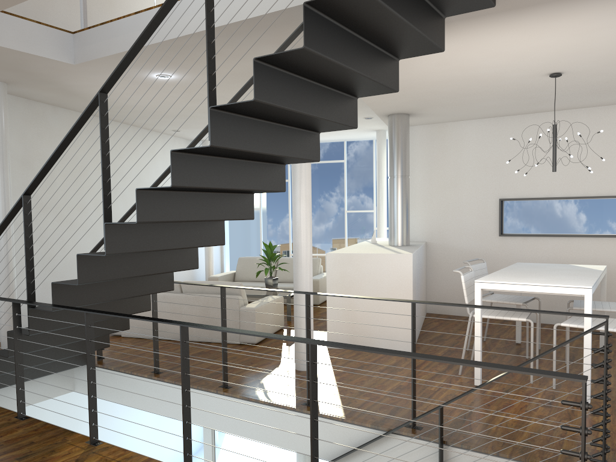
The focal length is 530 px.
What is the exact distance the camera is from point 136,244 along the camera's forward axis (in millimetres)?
2900

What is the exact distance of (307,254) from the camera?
401cm

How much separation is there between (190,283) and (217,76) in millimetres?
1960

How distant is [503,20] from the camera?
2815 millimetres

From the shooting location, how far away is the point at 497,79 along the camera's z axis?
4094 mm

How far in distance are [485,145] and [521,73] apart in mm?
1948

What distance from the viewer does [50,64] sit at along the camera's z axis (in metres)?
4.21

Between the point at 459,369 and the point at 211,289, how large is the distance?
2364 millimetres

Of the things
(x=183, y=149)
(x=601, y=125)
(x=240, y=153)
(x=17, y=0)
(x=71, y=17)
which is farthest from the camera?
(x=71, y=17)

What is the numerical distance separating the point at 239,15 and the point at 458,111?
2834 millimetres

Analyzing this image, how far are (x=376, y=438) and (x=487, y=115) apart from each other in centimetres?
392

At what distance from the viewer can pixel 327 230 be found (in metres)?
9.25

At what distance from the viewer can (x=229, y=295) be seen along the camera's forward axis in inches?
194

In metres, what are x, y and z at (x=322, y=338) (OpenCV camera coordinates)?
(0.14, 0.89, 5.10)

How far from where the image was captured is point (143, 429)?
7.32 meters

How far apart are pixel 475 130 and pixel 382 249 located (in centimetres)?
196

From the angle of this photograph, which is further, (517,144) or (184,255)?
(517,144)

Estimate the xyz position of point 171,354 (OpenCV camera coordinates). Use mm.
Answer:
(-1177, 942, 4608)

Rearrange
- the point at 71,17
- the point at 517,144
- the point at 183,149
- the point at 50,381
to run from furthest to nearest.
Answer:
the point at 71,17
the point at 517,144
the point at 50,381
the point at 183,149

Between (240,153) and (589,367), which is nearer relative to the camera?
(240,153)

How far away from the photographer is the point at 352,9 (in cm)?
210

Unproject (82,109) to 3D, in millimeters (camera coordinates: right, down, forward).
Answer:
(-2550, -1530, 6037)

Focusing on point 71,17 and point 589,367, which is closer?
point 589,367
